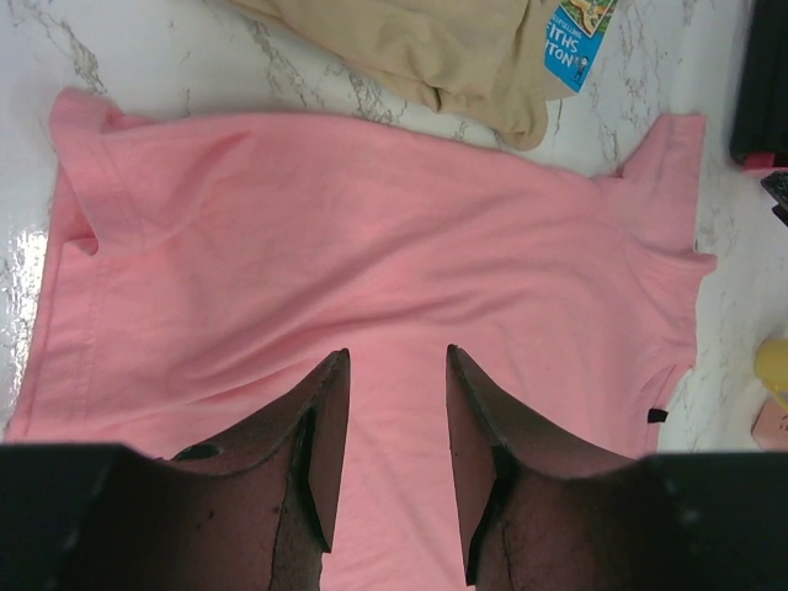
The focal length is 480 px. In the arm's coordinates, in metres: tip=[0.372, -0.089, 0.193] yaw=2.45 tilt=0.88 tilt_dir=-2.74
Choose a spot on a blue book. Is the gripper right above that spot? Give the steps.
Blue book: at (579, 25)
Where the gripper would land: (261, 295)
Offset right in the picture ≈ 0.236 m
Offset up in the picture ≈ 0.196 m
Picture right, in the arm's axes = (cos(yaw), sin(yaw)) = (cos(2.45), sin(2.45)) = (-0.770, 0.638)
Picture up, in the arm's axes = (-sin(yaw), cos(yaw)) = (-0.638, -0.770)
Move = offset right × picture right + offset up × picture up = 0.236 × (-0.770, 0.638) + 0.196 × (-0.638, -0.770) = (-0.307, 0.000) m
Goal = tip + move = (0.372, -0.089) + (-0.307, 0.000) = (0.065, -0.089) m
Distance to move = √((-0.307)² + 0.000²) = 0.307 m
Lined up (within 0.02 m)? 0.307 ≥ 0.02, so no
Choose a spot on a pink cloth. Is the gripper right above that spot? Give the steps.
Pink cloth: at (228, 249)
Where the gripper would land: (261, 295)
Offset right in the picture ≈ -0.019 m
Offset up in the picture ≈ 0.030 m
Picture right, in the arm's axes = (cos(yaw), sin(yaw)) = (cos(2.45), sin(2.45)) = (-0.770, 0.638)
Picture up, in the arm's axes = (-sin(yaw), cos(yaw)) = (-0.638, -0.770)
Move = offset right × picture right + offset up × picture up = -0.019 × (-0.770, 0.638) + 0.030 × (-0.638, -0.770) = (-0.005, -0.035) m
Goal = tip + move = (0.372, -0.089) + (-0.005, -0.035) = (0.367, -0.124) m
Distance to move = √((-0.005)² + (-0.035)²) = 0.035 m
Lined up (within 0.02 m)? 0.035 ≥ 0.02, so no
